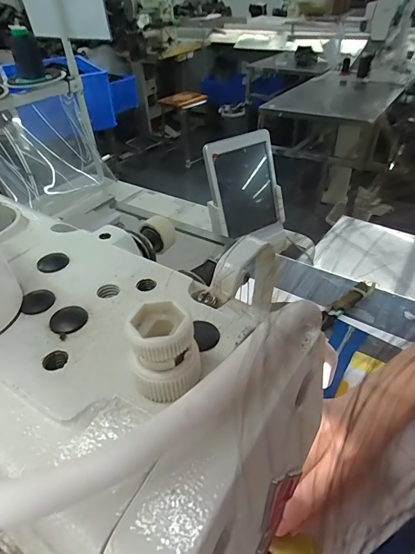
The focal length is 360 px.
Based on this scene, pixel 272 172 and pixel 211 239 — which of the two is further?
pixel 272 172

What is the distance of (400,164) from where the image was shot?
2.528 m

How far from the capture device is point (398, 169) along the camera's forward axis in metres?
2.549

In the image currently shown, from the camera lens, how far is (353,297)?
480mm

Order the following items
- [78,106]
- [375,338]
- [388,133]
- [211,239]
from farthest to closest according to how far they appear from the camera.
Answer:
[388,133]
[78,106]
[211,239]
[375,338]

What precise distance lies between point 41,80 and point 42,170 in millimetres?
182

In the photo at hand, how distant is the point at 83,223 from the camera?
0.717m

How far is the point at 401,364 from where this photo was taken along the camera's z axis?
0.359m

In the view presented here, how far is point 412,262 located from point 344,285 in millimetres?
555

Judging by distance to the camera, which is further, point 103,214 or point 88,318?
point 103,214

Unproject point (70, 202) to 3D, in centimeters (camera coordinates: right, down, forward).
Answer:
(-37.0, -20.2, 97.7)

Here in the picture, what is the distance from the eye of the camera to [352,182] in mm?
2370

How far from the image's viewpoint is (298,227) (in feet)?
8.543

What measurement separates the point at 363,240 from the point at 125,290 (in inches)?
39.65

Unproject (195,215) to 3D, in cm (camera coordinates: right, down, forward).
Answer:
(-3.0, -16.2, 94.7)

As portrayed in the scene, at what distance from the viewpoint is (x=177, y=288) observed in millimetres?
133

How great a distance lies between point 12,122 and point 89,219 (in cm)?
25.6

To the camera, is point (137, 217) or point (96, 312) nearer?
point (96, 312)

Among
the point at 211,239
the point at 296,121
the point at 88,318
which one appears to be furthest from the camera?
the point at 296,121

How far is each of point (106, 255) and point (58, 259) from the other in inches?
0.76

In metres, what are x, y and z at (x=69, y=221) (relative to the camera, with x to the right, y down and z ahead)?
(-0.275, -0.111, 0.719)

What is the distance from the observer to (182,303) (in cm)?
12.7
